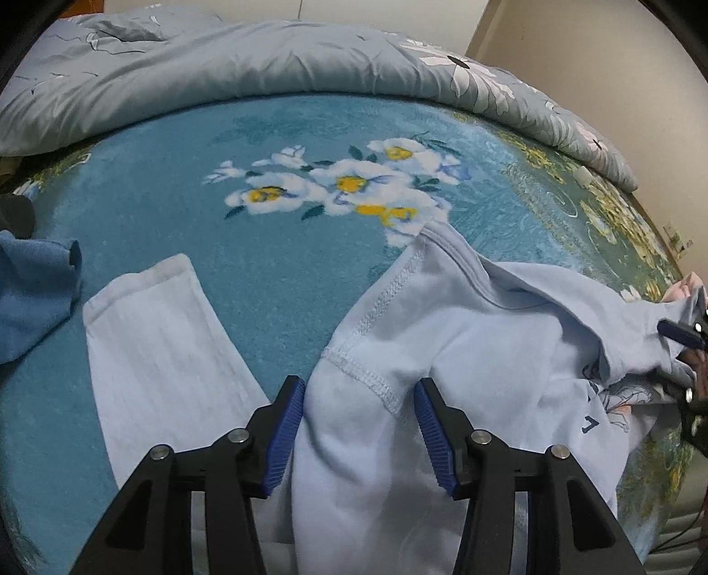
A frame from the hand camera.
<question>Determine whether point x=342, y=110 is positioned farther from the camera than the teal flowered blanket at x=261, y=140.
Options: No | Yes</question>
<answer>Yes</answer>
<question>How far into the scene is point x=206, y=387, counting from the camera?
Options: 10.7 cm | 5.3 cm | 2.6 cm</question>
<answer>10.7 cm</answer>
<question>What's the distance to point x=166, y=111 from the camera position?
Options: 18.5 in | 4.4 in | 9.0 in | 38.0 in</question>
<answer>9.0 in</answer>
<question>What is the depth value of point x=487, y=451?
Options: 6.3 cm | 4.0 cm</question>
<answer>6.3 cm</answer>
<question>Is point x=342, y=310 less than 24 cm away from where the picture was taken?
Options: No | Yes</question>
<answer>Yes</answer>
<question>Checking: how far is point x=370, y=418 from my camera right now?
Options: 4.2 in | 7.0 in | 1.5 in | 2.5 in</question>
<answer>4.2 in</answer>
